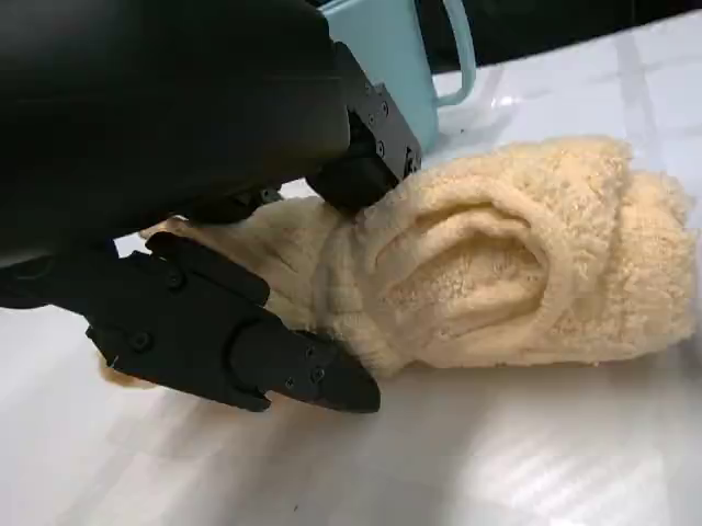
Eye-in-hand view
Can you see whether point <398, 80> or point <564, 216> is farther from the camera? Return JSON. -> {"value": "point <398, 80>"}
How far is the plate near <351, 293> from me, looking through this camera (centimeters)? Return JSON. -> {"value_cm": null}
Where in the image do you see the towel, and how far from the camera (in centimeters)? Return JSON. -> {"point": [494, 274], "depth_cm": 10.5}
